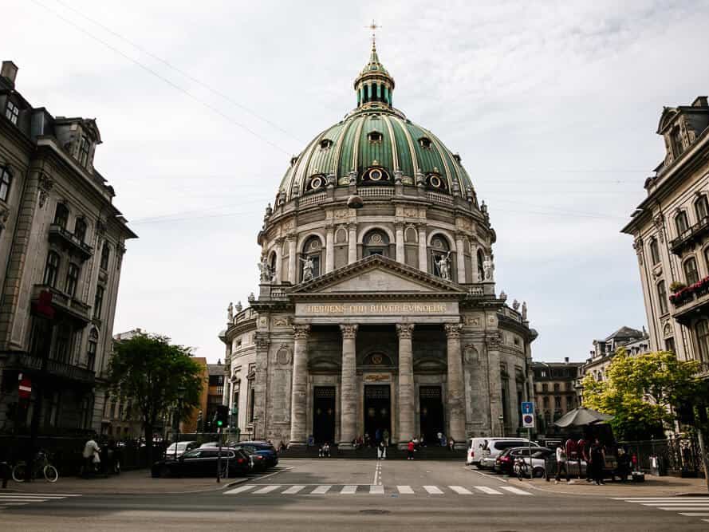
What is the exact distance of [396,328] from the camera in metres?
46.1

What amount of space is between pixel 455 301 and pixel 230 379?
28.5 meters

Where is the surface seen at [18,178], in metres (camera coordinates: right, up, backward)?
(-17.74, 4.64, -30.53)

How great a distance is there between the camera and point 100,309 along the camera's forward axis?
38733 mm

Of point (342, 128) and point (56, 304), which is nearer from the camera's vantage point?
point (56, 304)

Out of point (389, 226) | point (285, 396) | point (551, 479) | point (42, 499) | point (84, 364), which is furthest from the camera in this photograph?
point (389, 226)

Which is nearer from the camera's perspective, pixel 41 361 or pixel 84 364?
pixel 41 361

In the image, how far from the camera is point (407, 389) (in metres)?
43.6

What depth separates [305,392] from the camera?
45.2m

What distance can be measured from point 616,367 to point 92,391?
31.3m

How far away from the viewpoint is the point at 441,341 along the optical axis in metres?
49.2

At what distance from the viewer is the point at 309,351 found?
1931 inches

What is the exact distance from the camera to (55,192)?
108 feet

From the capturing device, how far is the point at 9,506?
14.1 metres

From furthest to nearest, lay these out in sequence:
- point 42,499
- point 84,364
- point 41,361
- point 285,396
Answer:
point 285,396
point 84,364
point 41,361
point 42,499

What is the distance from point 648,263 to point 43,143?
38920 millimetres

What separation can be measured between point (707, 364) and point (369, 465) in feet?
63.5

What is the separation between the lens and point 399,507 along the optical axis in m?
14.1

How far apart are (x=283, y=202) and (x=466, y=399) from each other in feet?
102

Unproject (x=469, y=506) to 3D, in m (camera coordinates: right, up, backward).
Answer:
(2.91, -6.10, -14.39)

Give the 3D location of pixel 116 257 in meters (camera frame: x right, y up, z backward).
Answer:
(-17.12, 0.63, -41.48)

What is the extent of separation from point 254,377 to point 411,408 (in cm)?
1664

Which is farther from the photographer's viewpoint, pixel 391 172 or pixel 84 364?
pixel 391 172
